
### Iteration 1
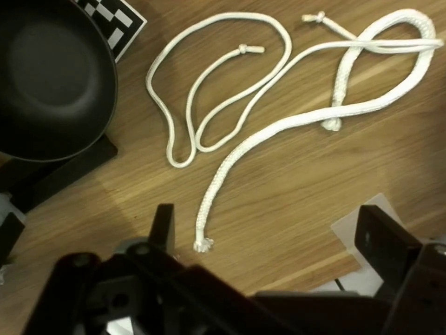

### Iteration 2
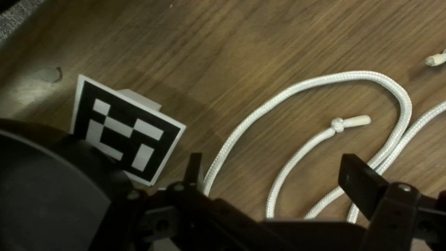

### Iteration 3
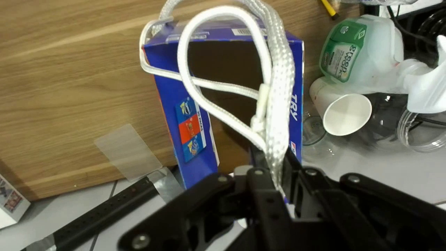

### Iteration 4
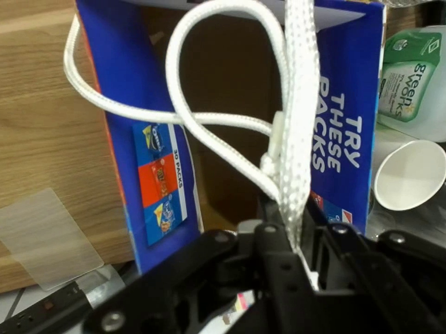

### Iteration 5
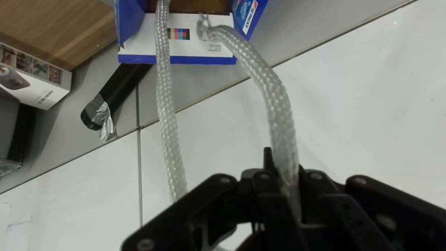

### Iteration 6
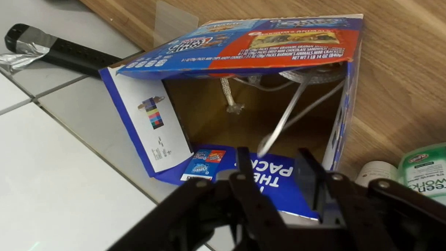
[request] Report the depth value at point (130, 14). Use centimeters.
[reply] 55.5
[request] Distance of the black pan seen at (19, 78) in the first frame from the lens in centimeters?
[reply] 37.0
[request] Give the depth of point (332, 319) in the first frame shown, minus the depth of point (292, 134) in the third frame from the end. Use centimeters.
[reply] -6.8
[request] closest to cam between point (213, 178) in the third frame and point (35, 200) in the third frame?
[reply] point (213, 178) in the third frame
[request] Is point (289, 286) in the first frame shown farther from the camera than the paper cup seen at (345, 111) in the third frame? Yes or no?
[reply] yes
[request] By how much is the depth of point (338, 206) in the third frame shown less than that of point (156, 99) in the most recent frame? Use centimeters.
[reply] 26.4
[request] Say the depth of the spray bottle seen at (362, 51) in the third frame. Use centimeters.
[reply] 39.6
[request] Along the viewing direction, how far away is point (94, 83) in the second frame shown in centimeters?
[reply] 14.7
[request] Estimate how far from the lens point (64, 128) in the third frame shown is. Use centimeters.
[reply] 53.4
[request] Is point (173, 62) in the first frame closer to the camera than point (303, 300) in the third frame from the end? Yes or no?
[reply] no
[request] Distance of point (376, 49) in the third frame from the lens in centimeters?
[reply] 38.5
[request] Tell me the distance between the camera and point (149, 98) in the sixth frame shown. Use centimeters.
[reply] 35.4
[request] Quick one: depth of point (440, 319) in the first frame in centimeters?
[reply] 8.2
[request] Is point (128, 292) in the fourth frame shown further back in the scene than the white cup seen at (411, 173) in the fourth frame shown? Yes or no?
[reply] no
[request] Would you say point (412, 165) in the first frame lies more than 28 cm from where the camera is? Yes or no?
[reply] yes
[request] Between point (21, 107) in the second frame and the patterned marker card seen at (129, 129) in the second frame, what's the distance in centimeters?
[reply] 8.2
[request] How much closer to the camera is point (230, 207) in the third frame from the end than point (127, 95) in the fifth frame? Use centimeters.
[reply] 8.4
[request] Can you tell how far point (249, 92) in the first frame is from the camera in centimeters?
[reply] 42.0
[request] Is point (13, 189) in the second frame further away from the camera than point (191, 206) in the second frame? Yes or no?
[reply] yes
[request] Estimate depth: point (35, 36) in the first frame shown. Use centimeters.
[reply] 35.4
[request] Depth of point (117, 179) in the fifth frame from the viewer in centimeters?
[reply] 49.7
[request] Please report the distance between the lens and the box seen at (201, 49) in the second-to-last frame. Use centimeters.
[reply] 37.5
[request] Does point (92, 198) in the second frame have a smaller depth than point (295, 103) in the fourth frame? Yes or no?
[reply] no
